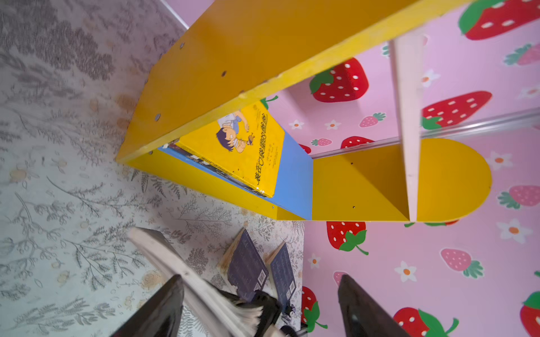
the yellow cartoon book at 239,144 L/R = left
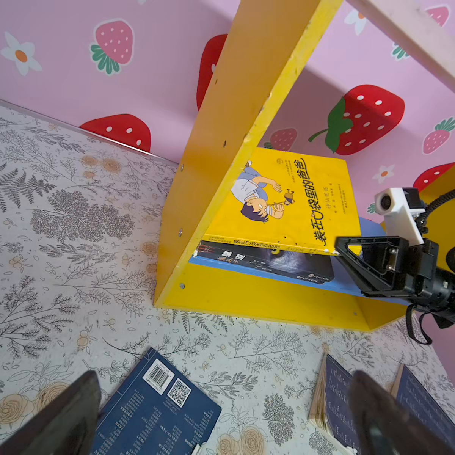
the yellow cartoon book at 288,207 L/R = right
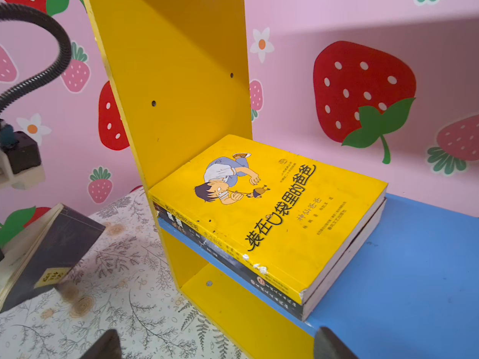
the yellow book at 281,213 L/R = right
